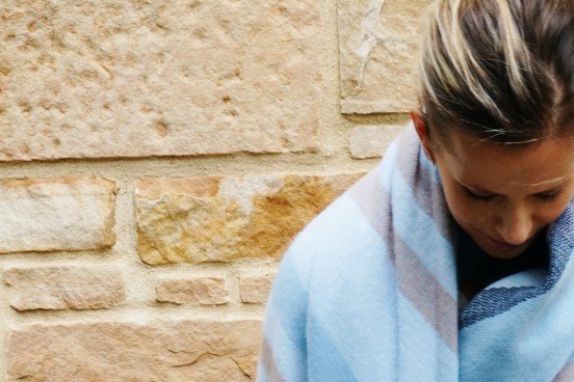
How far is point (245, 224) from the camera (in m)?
1.985
